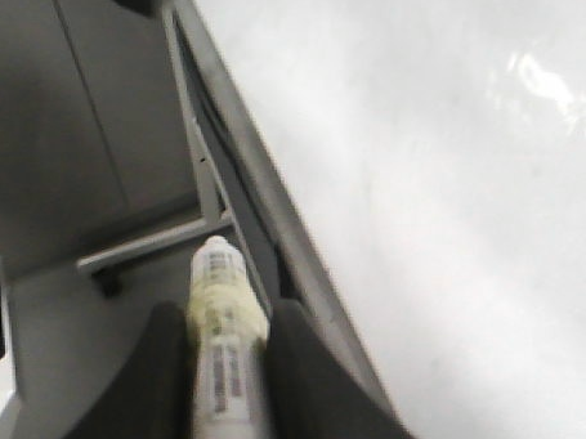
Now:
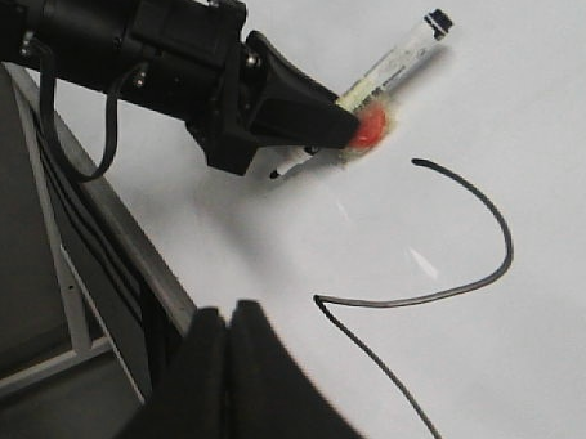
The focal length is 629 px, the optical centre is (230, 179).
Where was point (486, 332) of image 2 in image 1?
out of view
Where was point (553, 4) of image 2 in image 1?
out of view
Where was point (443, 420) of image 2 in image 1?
out of view
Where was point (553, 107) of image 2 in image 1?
out of view
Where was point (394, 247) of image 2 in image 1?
out of view
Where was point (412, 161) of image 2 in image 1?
out of view
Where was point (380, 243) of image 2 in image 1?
out of view
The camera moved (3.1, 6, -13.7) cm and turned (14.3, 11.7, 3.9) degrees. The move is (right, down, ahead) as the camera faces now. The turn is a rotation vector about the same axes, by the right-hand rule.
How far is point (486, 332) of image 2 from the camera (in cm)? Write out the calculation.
Match in image 1: out of view, so can't triangulate
Estimated depth ≈ 29.7 cm
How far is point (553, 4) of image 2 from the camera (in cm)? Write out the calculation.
Match in image 1: out of view, so can't triangulate
Estimated depth ≈ 32.1 cm
